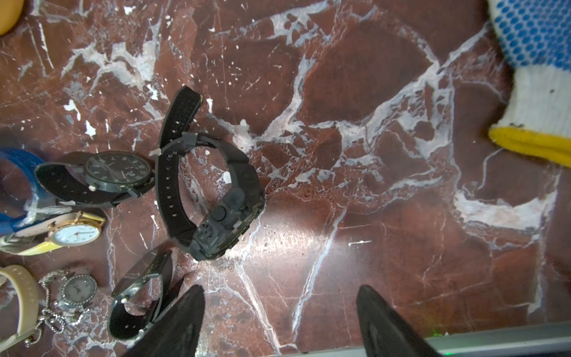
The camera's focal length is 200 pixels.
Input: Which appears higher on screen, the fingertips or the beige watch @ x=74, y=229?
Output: The beige watch @ x=74, y=229 is higher in the image.
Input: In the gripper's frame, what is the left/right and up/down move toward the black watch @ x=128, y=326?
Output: It's 0.130 m left and 0.093 m down.
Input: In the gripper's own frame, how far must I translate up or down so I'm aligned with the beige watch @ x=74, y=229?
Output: Go 0.020 m down.
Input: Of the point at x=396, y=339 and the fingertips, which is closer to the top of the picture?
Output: The fingertips are closer to the top edge than the point at x=396, y=339.
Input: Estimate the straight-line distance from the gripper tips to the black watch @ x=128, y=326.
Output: 0.164 m away.
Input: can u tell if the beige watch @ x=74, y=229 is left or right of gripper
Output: Left, as far as I can tell.
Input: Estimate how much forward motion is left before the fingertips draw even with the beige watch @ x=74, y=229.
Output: Around 0.067 m forward.
